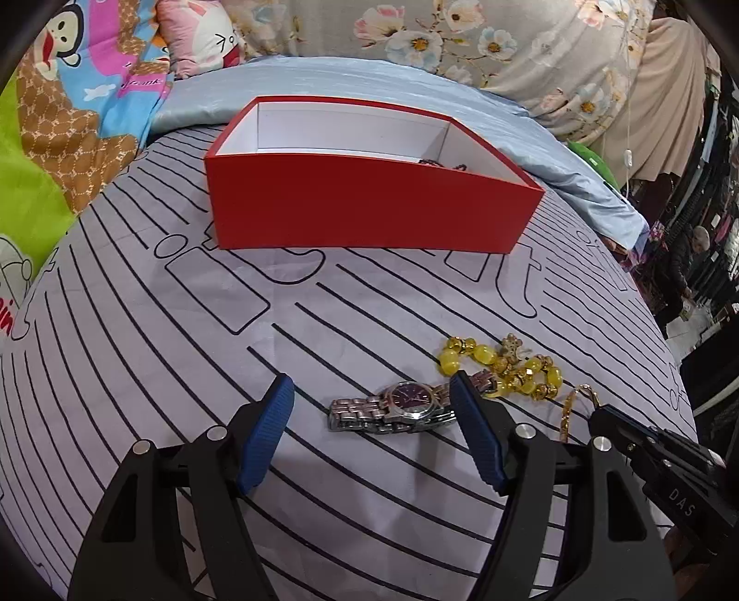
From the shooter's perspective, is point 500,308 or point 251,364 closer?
point 251,364

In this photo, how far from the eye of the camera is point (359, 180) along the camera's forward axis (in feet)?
0.479

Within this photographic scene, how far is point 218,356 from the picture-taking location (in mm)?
122

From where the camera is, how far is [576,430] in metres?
0.127

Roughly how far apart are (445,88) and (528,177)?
0.890 metres

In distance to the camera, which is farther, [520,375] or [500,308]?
[500,308]

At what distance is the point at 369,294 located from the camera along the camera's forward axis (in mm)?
164

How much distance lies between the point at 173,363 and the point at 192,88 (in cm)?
61.1

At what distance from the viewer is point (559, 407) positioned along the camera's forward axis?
13.6 cm

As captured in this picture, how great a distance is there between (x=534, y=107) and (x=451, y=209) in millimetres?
1266

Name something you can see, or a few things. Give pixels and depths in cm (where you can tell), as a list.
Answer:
- red open box (369, 208): 16.3 cm
- silver wristwatch (392, 407): 11.7 cm
- yellow bead bracelet (503, 365)

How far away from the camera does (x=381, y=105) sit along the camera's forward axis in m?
0.260

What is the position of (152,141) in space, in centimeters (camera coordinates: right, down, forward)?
(-33.2, -24.3, 28.6)

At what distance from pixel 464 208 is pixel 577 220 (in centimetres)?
30.1

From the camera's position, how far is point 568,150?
80.3 centimetres

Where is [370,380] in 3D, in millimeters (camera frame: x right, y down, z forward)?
(0, 38, 132)

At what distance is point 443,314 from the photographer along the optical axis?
165mm

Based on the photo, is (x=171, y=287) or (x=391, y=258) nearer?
(x=171, y=287)
